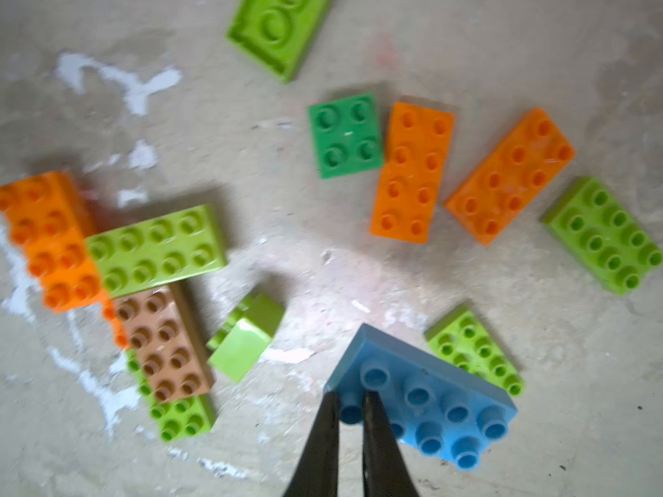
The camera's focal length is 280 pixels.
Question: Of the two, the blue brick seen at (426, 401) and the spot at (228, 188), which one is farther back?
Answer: spot at (228, 188)

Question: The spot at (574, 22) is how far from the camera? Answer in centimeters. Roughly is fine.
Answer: 13

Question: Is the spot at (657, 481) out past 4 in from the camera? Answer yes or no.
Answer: Yes.

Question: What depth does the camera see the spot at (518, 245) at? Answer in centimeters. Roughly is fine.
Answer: 16

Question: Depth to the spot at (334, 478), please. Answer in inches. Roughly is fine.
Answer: 3

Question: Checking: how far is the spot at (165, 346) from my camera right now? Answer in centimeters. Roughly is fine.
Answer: 16

